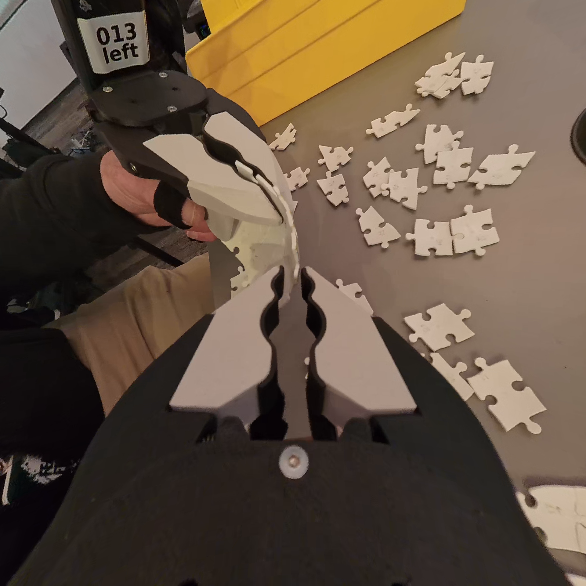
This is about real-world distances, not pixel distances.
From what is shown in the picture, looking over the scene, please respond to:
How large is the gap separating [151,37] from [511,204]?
150.9 cm

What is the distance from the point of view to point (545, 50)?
0.669 ft

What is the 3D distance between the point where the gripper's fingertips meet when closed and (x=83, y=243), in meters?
0.23

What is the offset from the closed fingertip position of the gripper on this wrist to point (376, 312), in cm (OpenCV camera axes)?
(6.3, 3.0, 3.5)

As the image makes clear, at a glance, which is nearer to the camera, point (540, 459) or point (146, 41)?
point (540, 459)

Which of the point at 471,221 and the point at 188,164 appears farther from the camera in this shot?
the point at 471,221

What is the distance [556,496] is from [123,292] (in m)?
0.45

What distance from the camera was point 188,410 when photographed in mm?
63

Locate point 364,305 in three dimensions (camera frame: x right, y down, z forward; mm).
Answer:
(56, 10, 191)

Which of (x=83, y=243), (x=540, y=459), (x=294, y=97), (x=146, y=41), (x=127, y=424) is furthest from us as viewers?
(x=294, y=97)

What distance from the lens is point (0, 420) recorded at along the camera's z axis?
0.19 metres

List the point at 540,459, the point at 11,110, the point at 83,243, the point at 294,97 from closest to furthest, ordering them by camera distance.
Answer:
the point at 540,459, the point at 83,243, the point at 294,97, the point at 11,110

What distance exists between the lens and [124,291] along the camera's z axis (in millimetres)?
352

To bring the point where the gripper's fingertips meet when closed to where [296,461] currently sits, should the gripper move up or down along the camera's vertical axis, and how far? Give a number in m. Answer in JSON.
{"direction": "down", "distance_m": 0.051}

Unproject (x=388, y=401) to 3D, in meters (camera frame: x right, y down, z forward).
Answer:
(0.025, 0.029, 0.065)

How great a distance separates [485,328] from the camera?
0.514ft

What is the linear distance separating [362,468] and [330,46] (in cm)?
36.2

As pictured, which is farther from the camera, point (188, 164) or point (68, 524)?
point (188, 164)

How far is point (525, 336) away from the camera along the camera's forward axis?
0.15m

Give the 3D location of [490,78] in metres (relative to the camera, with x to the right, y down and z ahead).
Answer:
(0.172, -0.188, 0.215)

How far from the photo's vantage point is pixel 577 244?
6.00 inches

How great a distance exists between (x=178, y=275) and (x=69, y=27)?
0.27 meters

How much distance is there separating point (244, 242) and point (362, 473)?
0.534 feet

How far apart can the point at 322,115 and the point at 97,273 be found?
6.308 feet

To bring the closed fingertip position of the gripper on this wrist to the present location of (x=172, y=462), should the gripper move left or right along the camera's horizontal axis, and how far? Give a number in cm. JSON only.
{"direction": "left", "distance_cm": 2.5}

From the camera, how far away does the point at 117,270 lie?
1597 millimetres

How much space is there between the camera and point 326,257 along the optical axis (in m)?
0.22
